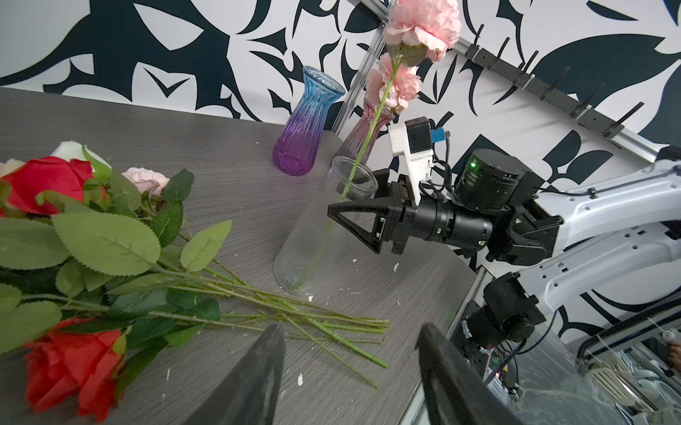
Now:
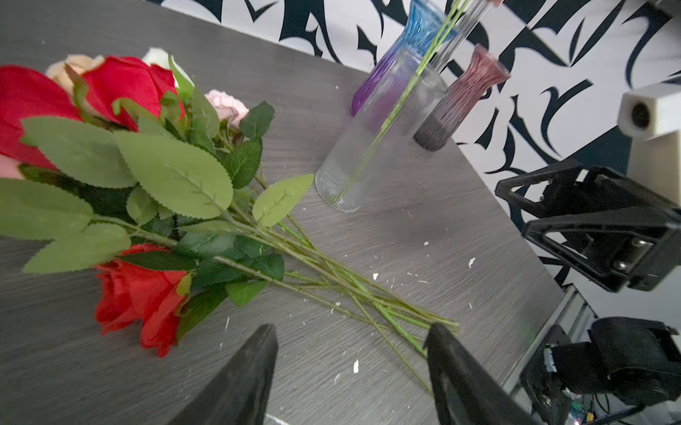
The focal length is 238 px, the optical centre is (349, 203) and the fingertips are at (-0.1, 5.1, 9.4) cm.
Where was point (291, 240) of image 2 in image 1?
[222, 282]
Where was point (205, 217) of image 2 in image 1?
[136, 274]
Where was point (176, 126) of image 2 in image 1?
[99, 204]
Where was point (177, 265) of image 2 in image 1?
[111, 326]
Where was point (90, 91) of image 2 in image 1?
[11, 191]
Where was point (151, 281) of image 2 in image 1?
[85, 347]
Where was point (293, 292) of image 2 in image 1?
[232, 330]
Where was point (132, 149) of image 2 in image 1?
[65, 226]
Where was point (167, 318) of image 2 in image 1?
[104, 380]
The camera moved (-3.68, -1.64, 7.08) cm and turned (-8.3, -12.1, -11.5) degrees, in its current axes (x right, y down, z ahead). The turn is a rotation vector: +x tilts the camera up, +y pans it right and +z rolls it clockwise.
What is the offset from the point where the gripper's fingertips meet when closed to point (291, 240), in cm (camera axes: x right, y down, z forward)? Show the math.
In image 1: (222, 282)
Lens distortion: small, but non-square pixels can throw off triangulation
Depth ≈ 23.5 cm
Right of the camera ≈ -5.7 cm
Down from the camera ≈ 3.5 cm
Offset = (right, down, depth) - fingertips = (-5.7, 3.5, 23.5) - (-0.1, 5.1, 9.4) = (-5.6, -1.6, 14.1) cm
Between the fingers? no
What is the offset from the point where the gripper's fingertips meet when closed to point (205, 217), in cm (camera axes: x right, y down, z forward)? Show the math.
In image 1: (136, 274)
Lens distortion: small, but non-square pixels can throw off triangulation
Depth ≈ 16.8 cm
Right of the camera = (x - centre x) * depth / focal length = (205 - 349) * 16.8 / 238 = -10.2 cm
Down from the camera = (y - centre y) * depth / focal length = (217 - 203) * 16.8 / 238 = 1.0 cm
Offset = (right, down, depth) - fingertips = (-10.2, 1.0, 16.8) - (-0.1, 5.1, 9.4) = (-10.1, -4.1, 7.4) cm
Between the fingers? no
